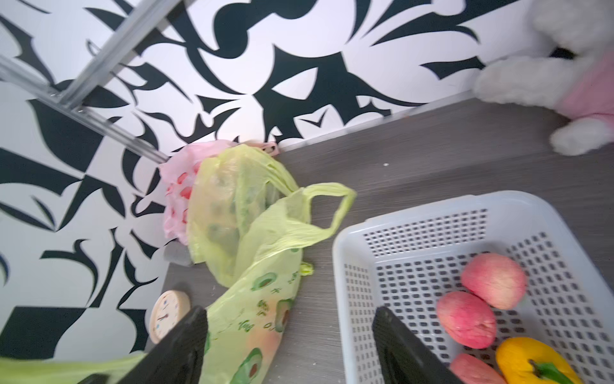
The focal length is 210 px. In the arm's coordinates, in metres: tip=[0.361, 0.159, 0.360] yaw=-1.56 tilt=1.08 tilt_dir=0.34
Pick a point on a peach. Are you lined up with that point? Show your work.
Peach: pixel (493, 276)
Spot straight below the gripper: (407, 324)
Error right in the image: about 0.121 m
Error up in the image: about 0.050 m
Image right, in the arm's axes = (cos(yaw), sin(yaw)) = (cos(-1.56), sin(-1.56)) = (0.011, -1.000)
Image up, in the arm's axes = (-sin(yaw), cos(yaw)) = (1.000, 0.011)
Move = error right * image right + error up * image up = 0.121 * (0.011, -1.000) + 0.050 * (1.000, 0.011) = (0.051, -0.120) m
Goal = tip + move = (0.361, 0.159) + (0.051, -0.120) = (0.412, 0.039) m
Length of the move = sqrt(0.051^2 + (-0.120)^2) = 0.130 m
Lined up (within 0.02 m)? 0.130 >= 0.02, so no
